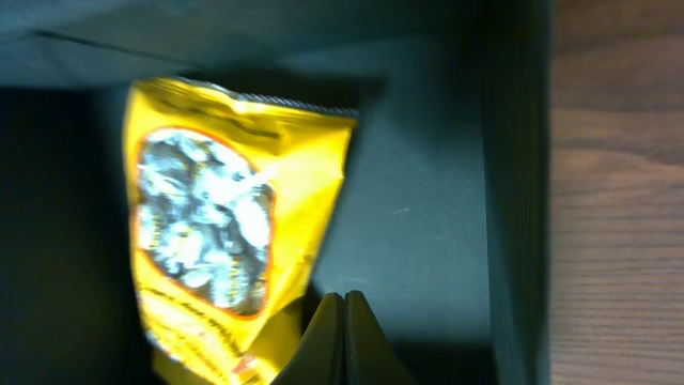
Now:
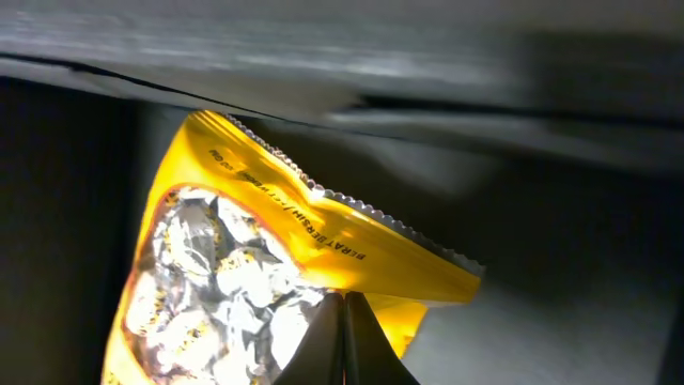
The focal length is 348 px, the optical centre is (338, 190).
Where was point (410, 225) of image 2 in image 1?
[307, 101]
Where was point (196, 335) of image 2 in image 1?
[185, 235]
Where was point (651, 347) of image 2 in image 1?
[469, 118]
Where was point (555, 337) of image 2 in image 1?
[414, 137]
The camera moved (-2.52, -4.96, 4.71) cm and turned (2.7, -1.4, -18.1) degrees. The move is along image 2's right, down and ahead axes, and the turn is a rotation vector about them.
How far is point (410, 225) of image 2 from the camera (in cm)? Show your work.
Match in image 1: (307, 101)
Lens distortion: small
With the camera's turn undone = (307, 101) rotated by (-2.7, 1.4, 18.1) degrees = (342, 114)
Disparity in y = 114 − 225 = -111 px
Pixels from centre = 114 − 190 = -76 px
Depth = (focal length × move down − pixels from centre × move ahead) / disparity = (348 × (-4.96) − (-76) × 4.71) / (-111) = (-1726.08 − (-357.96)) / (-111) = -1368.12 / (-111) = 12.3 cm
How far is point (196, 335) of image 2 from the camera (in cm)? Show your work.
Match in image 1: (185, 235)
Lens distortion: small
With the camera's turn undone = (185, 235) rotated by (-2.7, 1.4, 18.1) degrees = (185, 203)
Disparity in y = 203 − 335 = -132 px
Pixels from centre = 203 − 190 = 13 px
Depth = (focal length × move down − pixels from centre × move ahead) / disparity = (348 × (-4.96) − 13 × 4.71) / (-132) = (-1726.08 − 61.23) / (-132) = -1787.31 / (-132) = 13.5 cm
